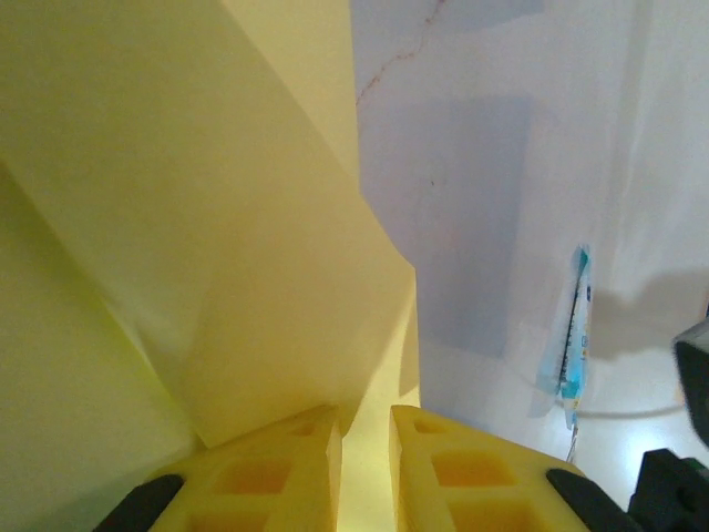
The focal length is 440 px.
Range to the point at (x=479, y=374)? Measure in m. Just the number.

0.203

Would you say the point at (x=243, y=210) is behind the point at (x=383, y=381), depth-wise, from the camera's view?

no

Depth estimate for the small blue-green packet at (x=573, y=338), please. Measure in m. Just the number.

0.414

